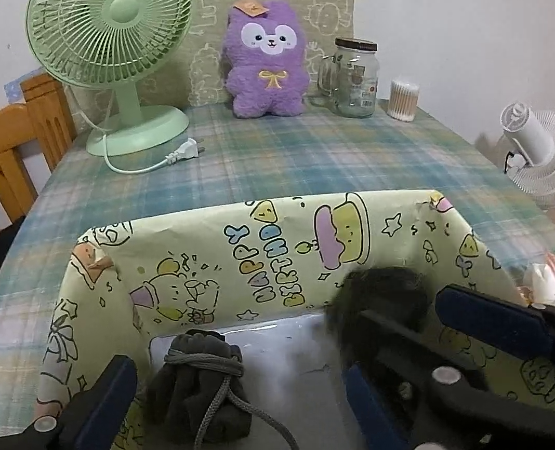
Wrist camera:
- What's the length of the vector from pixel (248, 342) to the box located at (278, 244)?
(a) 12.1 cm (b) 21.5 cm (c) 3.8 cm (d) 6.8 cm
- (d) 6.8 cm
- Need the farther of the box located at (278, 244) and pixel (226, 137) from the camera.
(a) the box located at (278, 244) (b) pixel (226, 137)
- (b) pixel (226, 137)
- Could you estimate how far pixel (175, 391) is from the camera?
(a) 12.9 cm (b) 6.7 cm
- (a) 12.9 cm
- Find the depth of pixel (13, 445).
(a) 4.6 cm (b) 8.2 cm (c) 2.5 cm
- (a) 4.6 cm
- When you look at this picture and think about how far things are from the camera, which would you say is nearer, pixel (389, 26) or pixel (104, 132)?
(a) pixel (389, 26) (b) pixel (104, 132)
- (b) pixel (104, 132)
